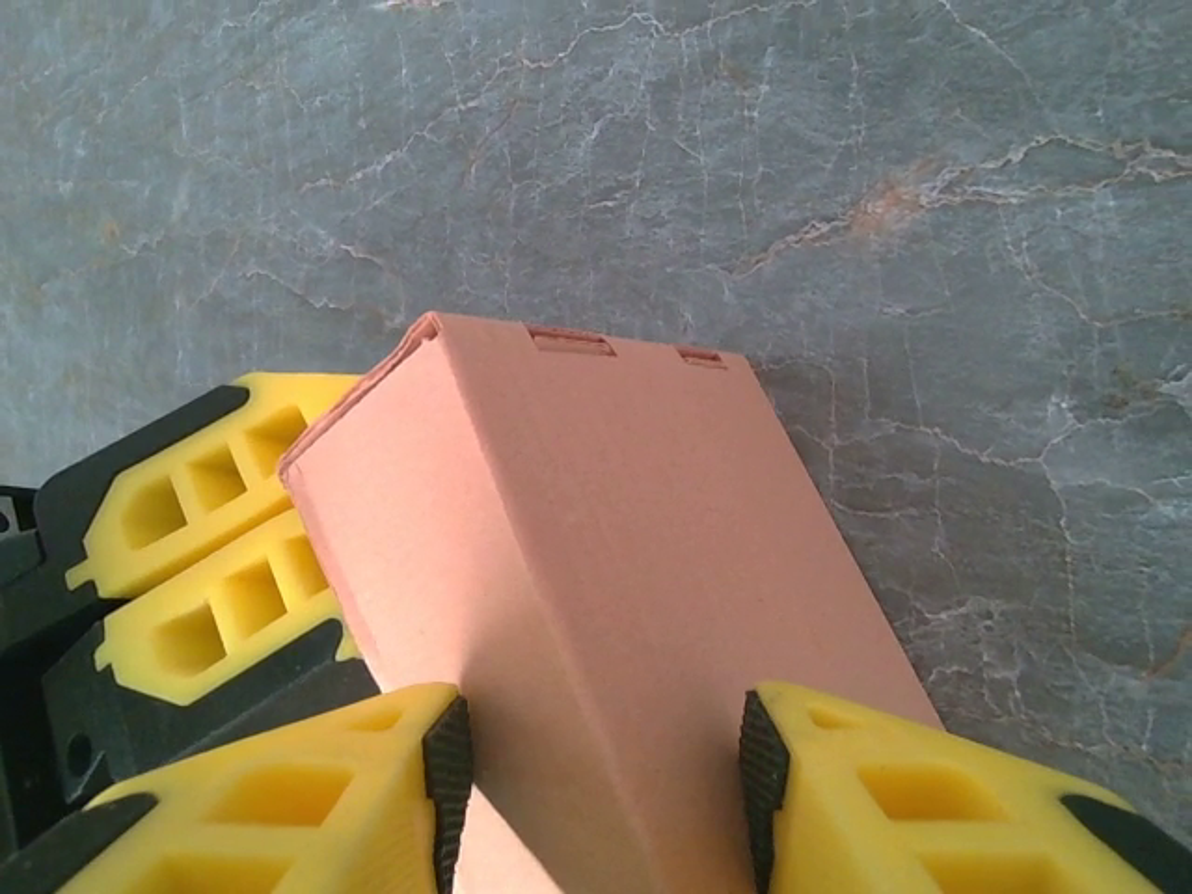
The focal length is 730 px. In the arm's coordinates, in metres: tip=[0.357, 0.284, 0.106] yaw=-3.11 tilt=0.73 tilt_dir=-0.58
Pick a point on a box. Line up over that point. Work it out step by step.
Box: at (580, 541)
Going straight down, the gripper lands at: (606, 714)
Offset right in the image ≈ -0.002 m
Offset up in the image ≈ 0.023 m
Image right, in the arm's axes = (cos(yaw), sin(yaw)) = (cos(-3.11), sin(-3.11)) = (-1.000, -0.032)
Image up, in the arm's axes = (-sin(yaw), cos(yaw)) = (0.032, -1.000)
Move = offset right * image right + offset up * image up = -0.002 * (-1.000, -0.032) + 0.023 * (0.032, -1.000) = (0.003, -0.023) m
Target = tip + move = (0.357, 0.284) + (0.003, -0.023) = (0.360, 0.261) m
Length of the move = sqrt(0.003^2 + (-0.023)^2) = 0.023 m
Lined up already (within 0.02 m)? 0.023 >= 0.02, so no
